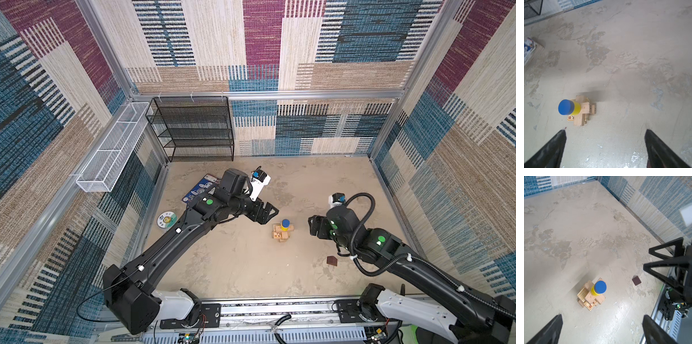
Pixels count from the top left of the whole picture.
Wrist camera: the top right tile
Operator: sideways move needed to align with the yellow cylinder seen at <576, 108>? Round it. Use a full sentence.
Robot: The off-center distance of the yellow cylinder seen at <576, 108> from the gripper centerline is 6 cm left.
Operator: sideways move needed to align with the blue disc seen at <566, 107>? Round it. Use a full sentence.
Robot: The off-center distance of the blue disc seen at <566, 107> from the gripper centerline is 8 cm left.
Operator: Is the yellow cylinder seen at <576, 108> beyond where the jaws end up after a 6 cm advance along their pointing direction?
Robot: yep
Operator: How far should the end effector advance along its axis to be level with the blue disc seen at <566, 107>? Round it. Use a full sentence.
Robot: Looking down the gripper's axis, the fingertips are behind the blue disc seen at <566, 107> by 9 cm.
